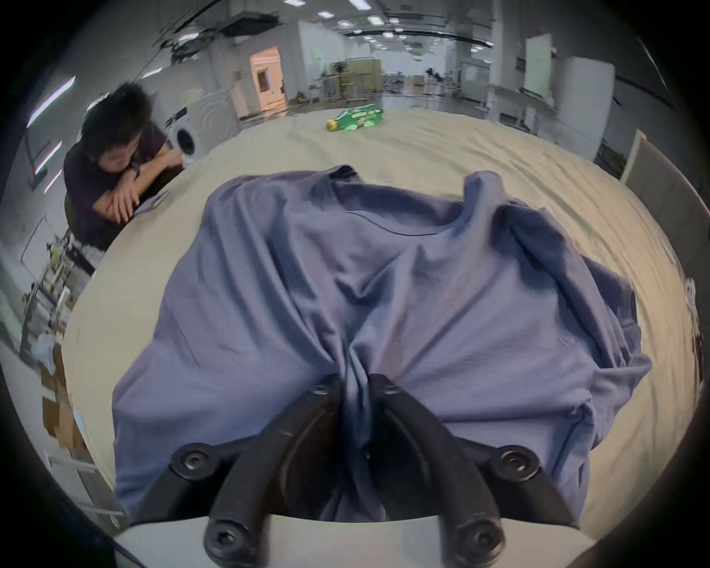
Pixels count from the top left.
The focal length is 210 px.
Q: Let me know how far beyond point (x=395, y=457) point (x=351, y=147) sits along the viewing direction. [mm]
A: 256 mm
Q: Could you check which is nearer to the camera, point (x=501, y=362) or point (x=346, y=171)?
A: point (x=501, y=362)
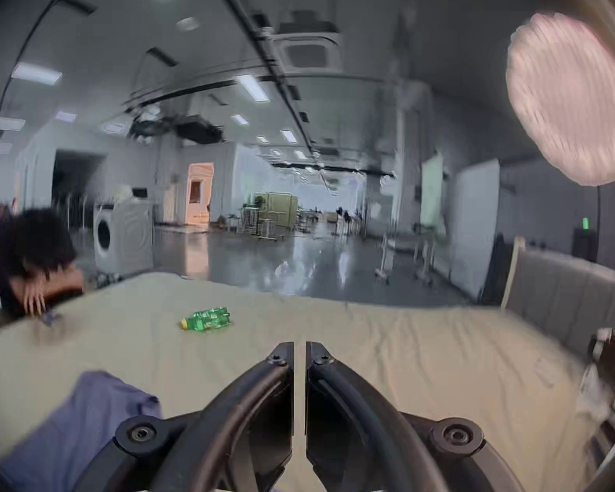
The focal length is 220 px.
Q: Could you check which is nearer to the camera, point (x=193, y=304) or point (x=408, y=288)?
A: point (x=193, y=304)
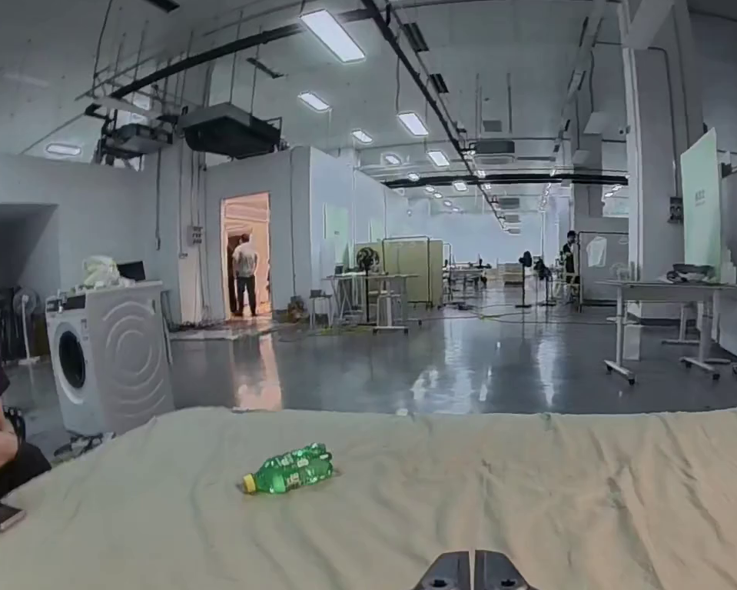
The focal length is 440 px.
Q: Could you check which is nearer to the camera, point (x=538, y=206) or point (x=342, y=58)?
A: point (x=342, y=58)
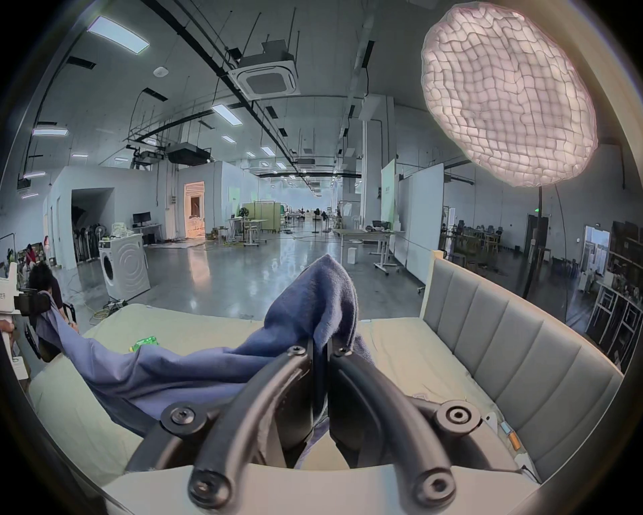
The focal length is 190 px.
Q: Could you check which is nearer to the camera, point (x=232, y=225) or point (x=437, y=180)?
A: point (x=437, y=180)
